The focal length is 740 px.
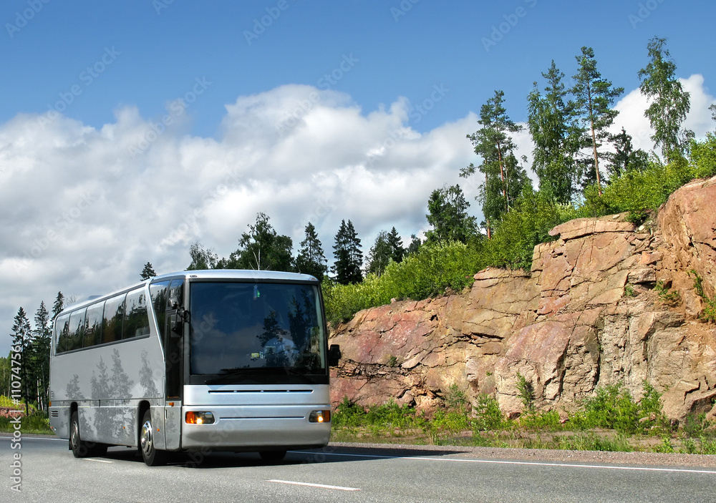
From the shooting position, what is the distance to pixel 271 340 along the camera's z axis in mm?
13188

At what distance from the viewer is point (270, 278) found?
13.7 metres

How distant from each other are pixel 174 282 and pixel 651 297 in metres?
16.2

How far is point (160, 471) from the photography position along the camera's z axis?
1272 cm

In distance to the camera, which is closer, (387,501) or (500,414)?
(387,501)

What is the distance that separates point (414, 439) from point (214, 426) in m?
11.3

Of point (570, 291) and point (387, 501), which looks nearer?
point (387, 501)

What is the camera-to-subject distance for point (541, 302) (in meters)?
27.3

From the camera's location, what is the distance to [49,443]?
2516 cm

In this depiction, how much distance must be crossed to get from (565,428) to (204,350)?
13591 mm

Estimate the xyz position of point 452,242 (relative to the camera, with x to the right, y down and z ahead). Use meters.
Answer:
(4.67, -0.43, 36.59)

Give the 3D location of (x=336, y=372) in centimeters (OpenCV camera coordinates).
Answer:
(-99, 565, 3444)

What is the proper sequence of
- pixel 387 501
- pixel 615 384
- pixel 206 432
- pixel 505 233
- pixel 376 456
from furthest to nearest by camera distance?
pixel 505 233 → pixel 615 384 → pixel 376 456 → pixel 206 432 → pixel 387 501

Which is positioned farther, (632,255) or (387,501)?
(632,255)

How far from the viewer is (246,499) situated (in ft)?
28.5

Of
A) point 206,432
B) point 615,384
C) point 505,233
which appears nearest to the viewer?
point 206,432

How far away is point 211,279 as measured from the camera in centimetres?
1333

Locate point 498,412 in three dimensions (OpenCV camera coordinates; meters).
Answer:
(4.77, 5.46, 25.02)

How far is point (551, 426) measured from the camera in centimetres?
2234

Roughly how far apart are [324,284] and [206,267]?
28.4m

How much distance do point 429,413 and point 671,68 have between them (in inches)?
1505

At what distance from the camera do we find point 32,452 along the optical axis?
64.1ft

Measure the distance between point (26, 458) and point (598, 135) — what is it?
51493mm
